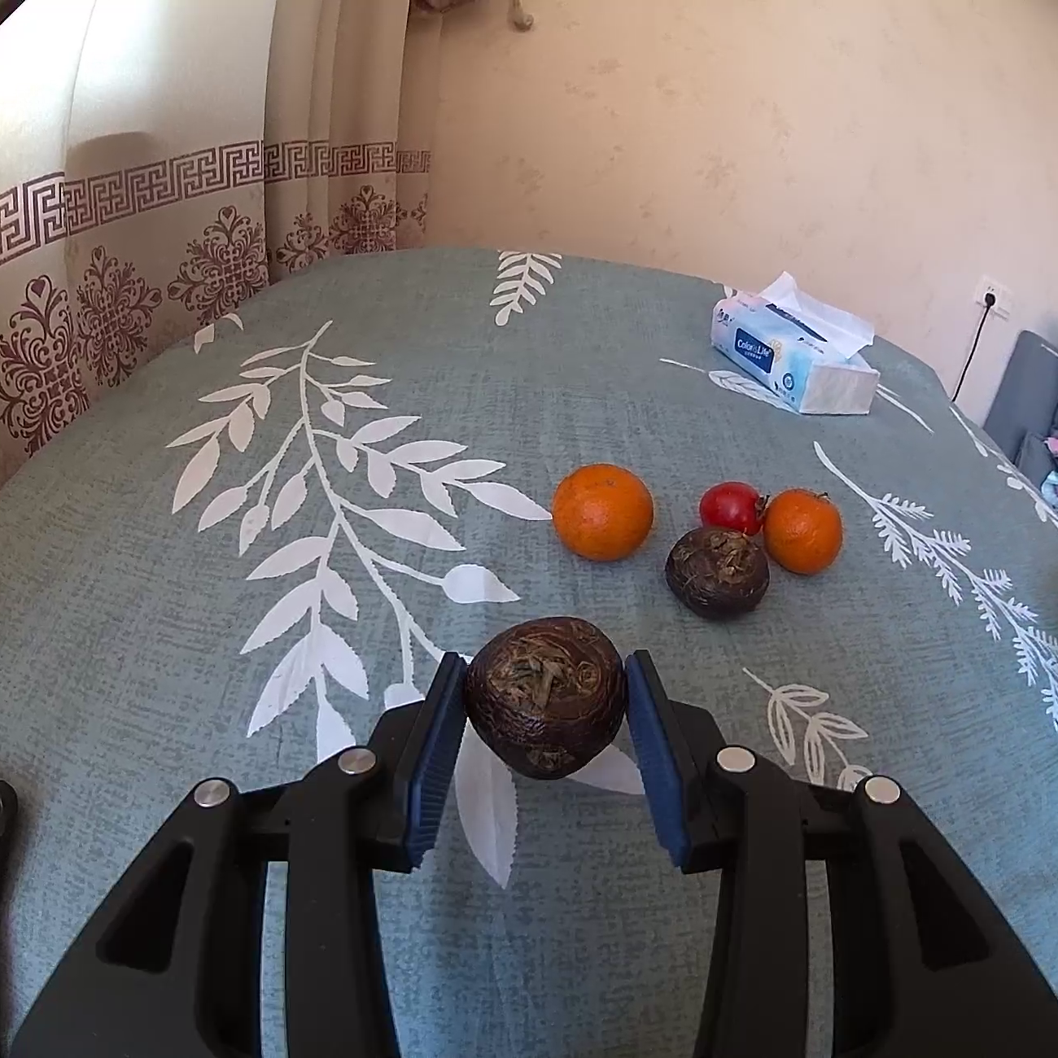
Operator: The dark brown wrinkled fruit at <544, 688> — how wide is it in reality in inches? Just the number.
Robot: 1.5
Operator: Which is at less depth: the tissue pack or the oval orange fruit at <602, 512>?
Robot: oval orange fruit
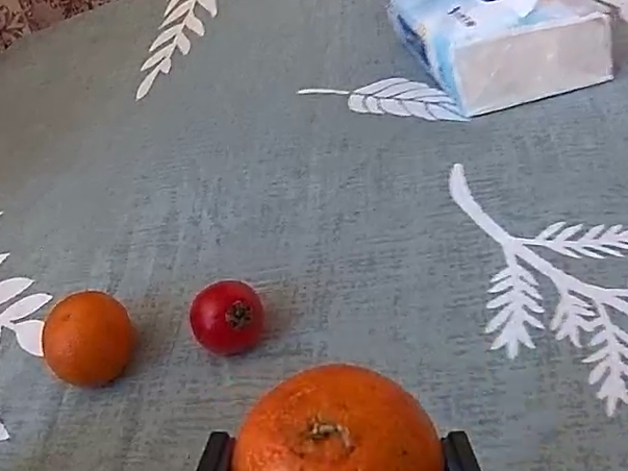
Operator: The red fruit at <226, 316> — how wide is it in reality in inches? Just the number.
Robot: 1.1
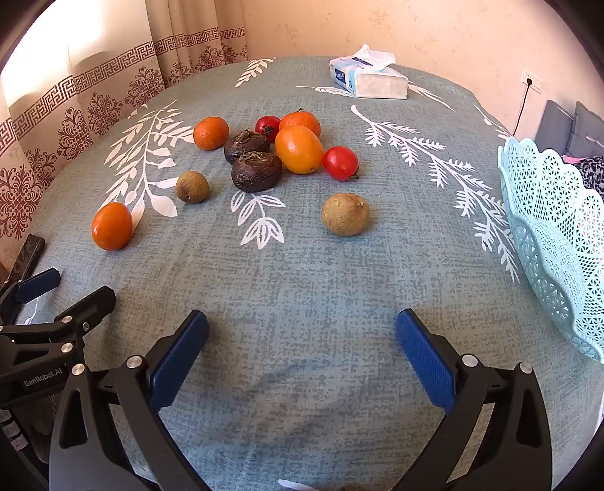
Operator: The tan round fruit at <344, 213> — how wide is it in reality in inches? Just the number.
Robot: 1.1
